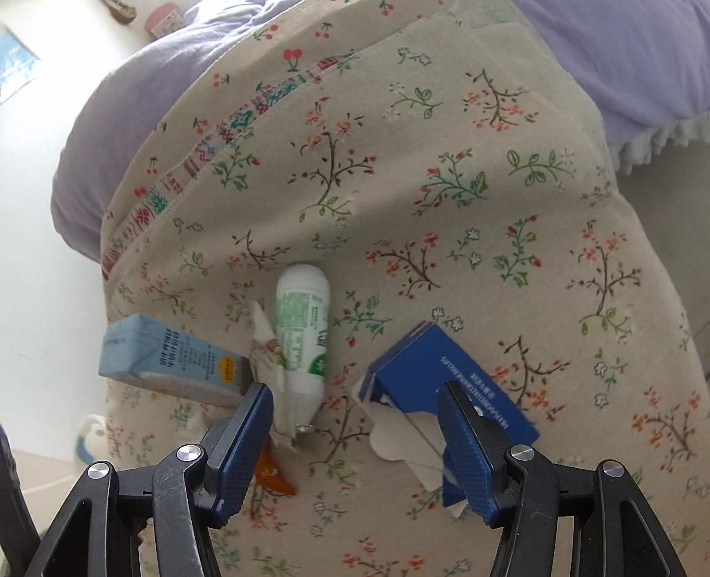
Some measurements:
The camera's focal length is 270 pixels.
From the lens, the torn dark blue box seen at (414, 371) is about 17.3 centimeters away.
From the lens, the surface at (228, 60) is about 15.4 centimeters away.
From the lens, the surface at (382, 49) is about 16.4 centimeters away.
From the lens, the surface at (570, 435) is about 14.2 centimeters away.
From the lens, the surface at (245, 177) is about 18.8 centimeters away.
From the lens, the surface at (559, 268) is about 17.9 centimeters away.
